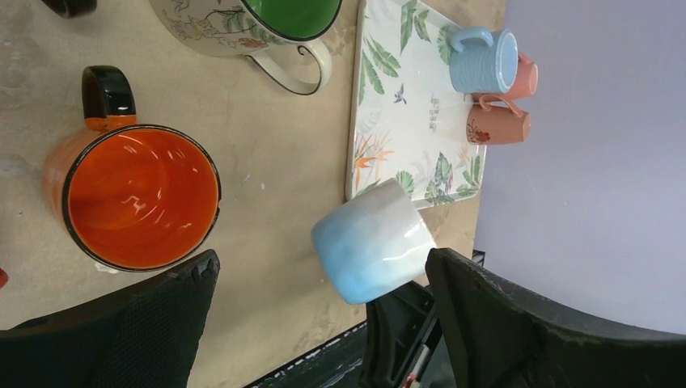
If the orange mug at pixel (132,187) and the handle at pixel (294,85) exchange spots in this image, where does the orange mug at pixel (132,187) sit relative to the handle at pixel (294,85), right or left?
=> right
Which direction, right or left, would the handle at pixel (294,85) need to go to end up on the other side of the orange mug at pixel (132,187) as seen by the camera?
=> left
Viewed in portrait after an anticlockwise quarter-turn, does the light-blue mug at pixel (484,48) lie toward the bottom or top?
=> top
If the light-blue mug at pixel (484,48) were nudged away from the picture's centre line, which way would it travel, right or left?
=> right
